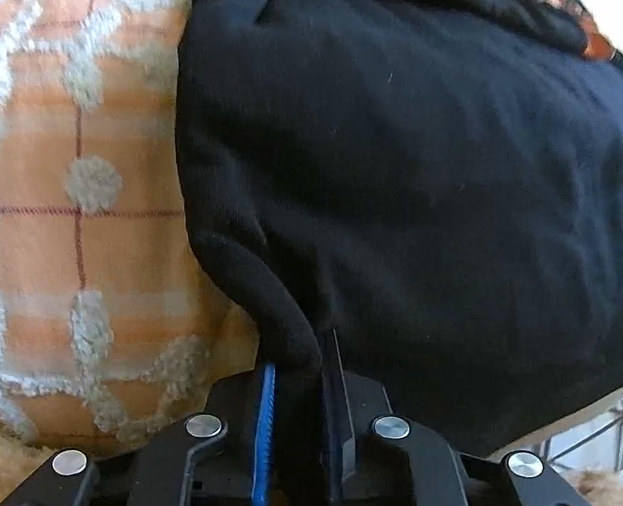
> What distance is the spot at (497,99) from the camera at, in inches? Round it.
About 7 inches.
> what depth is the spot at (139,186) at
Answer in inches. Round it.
Around 5 inches.
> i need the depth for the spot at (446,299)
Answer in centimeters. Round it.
Roughly 15 centimeters from the viewpoint.
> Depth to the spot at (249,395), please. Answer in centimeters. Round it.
9 centimeters.
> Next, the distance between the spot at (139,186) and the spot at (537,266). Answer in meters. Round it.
It's about 0.16 meters.
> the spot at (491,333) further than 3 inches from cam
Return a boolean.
true
